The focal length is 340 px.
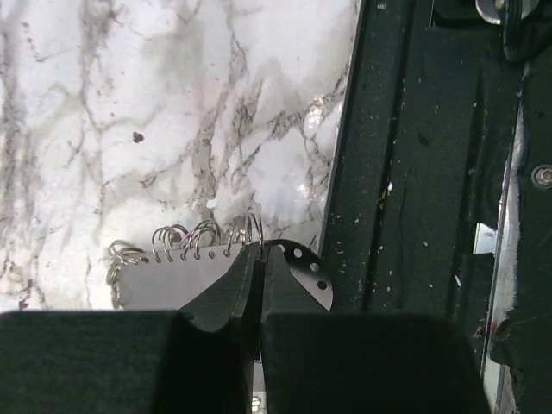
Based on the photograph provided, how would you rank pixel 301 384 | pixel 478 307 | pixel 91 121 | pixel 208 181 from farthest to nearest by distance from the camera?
pixel 91 121 > pixel 208 181 > pixel 478 307 > pixel 301 384

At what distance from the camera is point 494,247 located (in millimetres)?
173

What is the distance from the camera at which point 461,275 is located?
0.580 feet

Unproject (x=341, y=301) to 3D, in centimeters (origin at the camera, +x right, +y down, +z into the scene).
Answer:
(3.5, 5.1, 19.3)

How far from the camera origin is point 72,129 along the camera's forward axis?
254 millimetres

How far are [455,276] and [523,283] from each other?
0.098ft

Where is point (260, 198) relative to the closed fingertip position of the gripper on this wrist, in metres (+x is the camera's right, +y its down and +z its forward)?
(-0.004, -0.026, 0.060)

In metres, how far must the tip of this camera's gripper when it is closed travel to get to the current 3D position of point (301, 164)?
0.076

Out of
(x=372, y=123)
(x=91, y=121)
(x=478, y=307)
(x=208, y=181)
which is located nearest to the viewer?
(x=478, y=307)

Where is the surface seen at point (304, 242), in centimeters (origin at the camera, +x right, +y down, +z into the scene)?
(1.5, 1.9, 20.0)

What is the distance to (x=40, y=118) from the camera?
0.264 metres

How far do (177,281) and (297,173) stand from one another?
0.096 m

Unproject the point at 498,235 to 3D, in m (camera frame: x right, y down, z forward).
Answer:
(0.114, 0.013, 0.173)

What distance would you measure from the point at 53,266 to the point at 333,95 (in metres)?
0.231

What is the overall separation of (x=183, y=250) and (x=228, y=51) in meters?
0.136

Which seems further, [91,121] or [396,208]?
[91,121]

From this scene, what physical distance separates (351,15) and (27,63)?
0.261 meters

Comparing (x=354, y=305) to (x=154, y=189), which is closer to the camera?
(x=354, y=305)

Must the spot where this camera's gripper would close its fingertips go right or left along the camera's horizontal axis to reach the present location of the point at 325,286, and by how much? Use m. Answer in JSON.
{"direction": "right", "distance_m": 0.031}

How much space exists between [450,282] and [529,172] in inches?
2.69

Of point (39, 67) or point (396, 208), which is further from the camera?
point (39, 67)

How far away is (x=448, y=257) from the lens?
18.0cm

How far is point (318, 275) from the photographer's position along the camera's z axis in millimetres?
172

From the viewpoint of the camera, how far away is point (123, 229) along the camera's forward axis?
232mm

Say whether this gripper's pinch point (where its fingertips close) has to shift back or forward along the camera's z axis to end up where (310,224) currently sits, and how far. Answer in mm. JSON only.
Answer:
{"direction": "forward", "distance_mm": 51}

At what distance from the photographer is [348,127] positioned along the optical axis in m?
0.202

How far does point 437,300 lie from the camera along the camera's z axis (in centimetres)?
17.9
